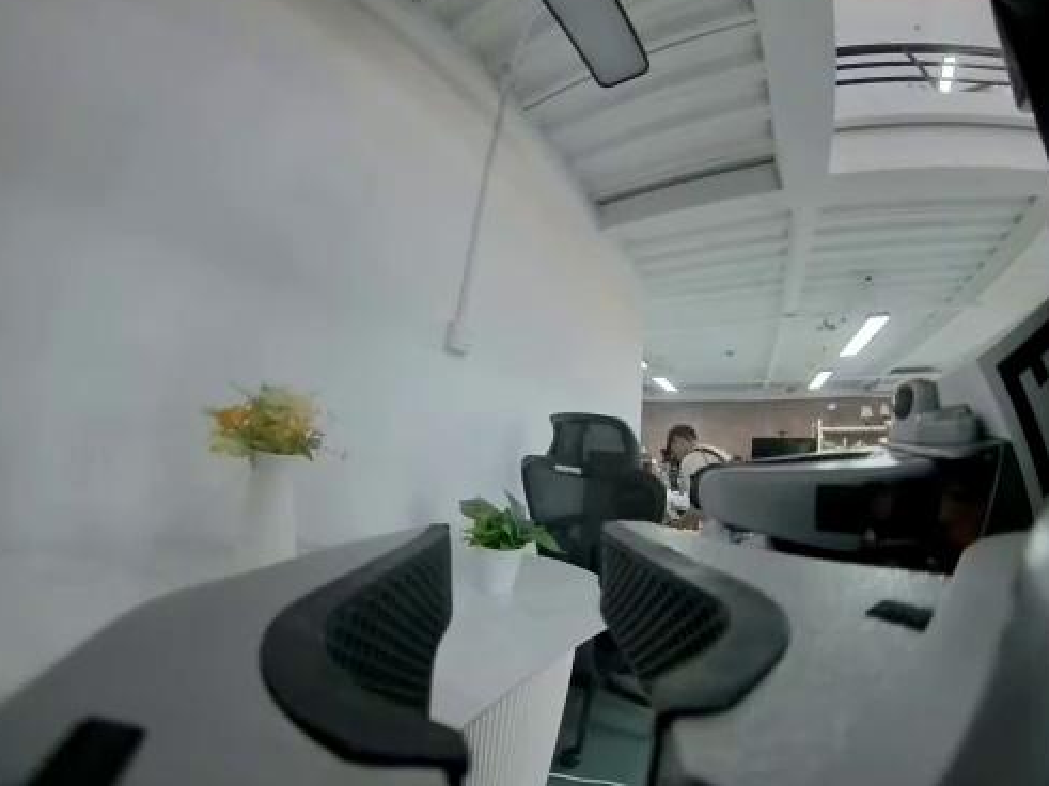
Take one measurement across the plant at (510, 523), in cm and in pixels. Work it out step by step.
Actual size ≈ 10.3 cm
Edge pixels: (509, 550), (511, 497)
Size in pixels = sqrt((511 - 509)^2 + (550 - 497)^2) = 53 px
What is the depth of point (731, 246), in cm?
234.8
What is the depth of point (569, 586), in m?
0.621
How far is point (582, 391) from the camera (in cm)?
173.1
